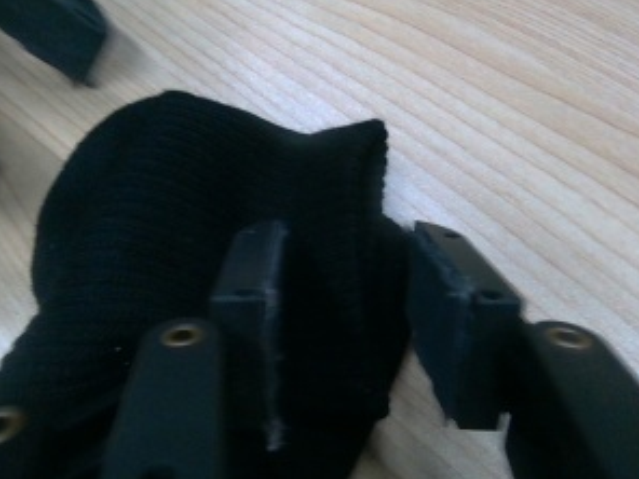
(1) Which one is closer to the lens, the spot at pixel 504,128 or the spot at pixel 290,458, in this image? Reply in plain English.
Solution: The spot at pixel 290,458 is closer to the camera.
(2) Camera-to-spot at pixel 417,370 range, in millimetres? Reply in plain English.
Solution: It's roughly 100 mm from the lens.
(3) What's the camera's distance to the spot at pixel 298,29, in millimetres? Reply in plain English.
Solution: 155 mm, roughly.
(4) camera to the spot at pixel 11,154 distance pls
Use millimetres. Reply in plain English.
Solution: The spot at pixel 11,154 sits about 134 mm away.
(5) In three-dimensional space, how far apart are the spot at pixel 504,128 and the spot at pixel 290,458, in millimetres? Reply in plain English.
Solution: I get 108 mm.
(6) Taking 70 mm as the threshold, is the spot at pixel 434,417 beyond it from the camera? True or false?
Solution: True
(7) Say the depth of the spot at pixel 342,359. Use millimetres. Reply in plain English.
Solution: That's 86 mm.
